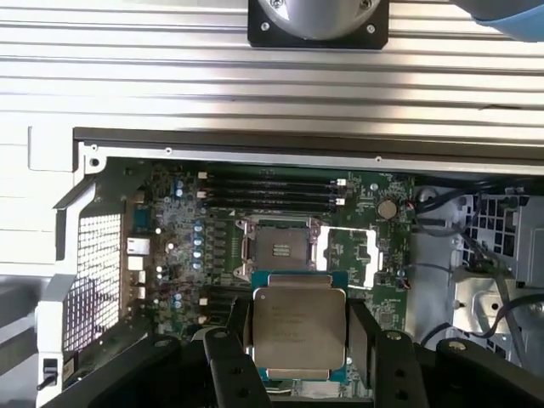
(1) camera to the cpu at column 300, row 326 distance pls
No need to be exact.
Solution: approximately 6 in
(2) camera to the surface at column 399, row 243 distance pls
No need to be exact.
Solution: approximately 15 in
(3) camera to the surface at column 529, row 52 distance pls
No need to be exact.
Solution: approximately 15 in
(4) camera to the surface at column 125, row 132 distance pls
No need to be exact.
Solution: approximately 9 in
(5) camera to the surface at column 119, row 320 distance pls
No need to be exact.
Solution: approximately 14 in
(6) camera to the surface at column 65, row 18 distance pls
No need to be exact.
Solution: approximately 15 in
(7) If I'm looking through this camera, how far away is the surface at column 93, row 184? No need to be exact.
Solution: approximately 9 in
